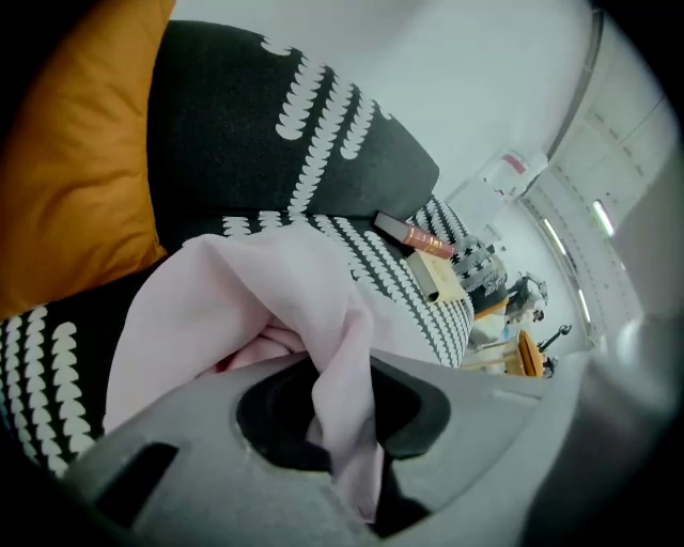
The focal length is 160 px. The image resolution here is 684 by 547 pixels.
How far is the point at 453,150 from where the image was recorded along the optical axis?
55.9 centimetres

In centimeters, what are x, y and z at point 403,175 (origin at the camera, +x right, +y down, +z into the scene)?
(19.9, -31.0, 46.3)

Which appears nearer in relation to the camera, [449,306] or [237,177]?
[237,177]

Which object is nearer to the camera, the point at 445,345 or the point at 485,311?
the point at 445,345

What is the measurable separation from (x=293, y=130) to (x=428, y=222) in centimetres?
68.1

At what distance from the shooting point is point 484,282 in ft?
1.80

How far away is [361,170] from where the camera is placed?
35.8 centimetres

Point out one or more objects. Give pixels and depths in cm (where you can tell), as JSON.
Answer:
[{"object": "cloth", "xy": [258, 311]}, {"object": "seat", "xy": [401, 281], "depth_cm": 39.1}]

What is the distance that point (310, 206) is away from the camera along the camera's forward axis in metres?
0.36

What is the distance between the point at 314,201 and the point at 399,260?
0.28 m

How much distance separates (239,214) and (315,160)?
18.2 centimetres

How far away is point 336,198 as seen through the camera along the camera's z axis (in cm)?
38.4

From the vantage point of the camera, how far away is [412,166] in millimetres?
457

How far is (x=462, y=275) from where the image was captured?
61.2cm

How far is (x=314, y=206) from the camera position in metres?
0.37

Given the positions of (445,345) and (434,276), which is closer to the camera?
(445,345)

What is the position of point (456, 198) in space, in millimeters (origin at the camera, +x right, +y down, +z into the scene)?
(813, -517, 950)

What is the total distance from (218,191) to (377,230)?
43.8 centimetres
